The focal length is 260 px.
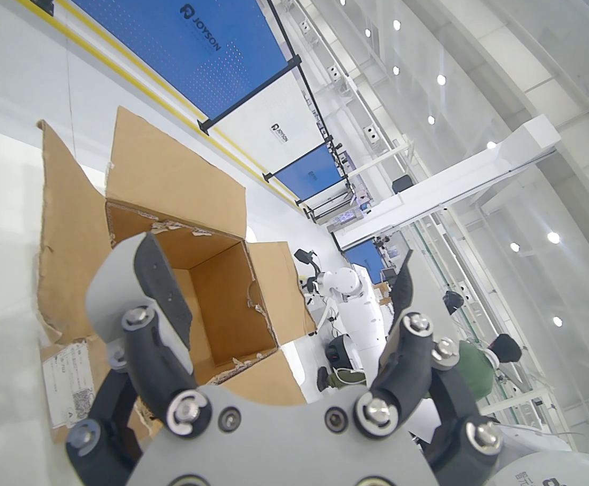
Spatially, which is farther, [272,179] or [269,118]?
[272,179]

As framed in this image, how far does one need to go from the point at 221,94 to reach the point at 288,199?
2393 millimetres

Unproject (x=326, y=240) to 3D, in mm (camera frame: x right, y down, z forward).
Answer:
(774, -59, 6131)

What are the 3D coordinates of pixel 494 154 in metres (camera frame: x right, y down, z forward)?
(4.321, -1.913, 5.428)

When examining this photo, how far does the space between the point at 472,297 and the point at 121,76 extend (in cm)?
867.4

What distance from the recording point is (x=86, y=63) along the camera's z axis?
1.406m

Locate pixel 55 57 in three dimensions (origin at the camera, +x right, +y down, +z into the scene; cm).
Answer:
(-128.0, -99.1, 119.4)

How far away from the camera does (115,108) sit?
1.474 metres

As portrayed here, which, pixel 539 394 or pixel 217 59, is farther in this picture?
pixel 539 394

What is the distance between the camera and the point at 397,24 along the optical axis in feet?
21.534

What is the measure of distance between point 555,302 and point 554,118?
4.239 meters

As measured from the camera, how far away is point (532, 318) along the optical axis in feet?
21.056

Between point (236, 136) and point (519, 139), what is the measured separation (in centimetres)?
553.4

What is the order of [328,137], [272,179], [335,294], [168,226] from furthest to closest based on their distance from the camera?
[272,179] → [328,137] → [335,294] → [168,226]

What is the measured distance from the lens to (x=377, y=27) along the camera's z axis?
6.866 m

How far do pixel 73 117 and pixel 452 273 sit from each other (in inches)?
334.51

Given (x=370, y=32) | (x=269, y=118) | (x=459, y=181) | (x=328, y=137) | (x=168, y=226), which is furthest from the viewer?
(x=370, y=32)

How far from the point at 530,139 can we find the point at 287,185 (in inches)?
185.09

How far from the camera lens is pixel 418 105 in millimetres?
7035

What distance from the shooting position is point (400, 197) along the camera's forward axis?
244.56 inches

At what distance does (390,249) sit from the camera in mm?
7561

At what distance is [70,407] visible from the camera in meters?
0.280
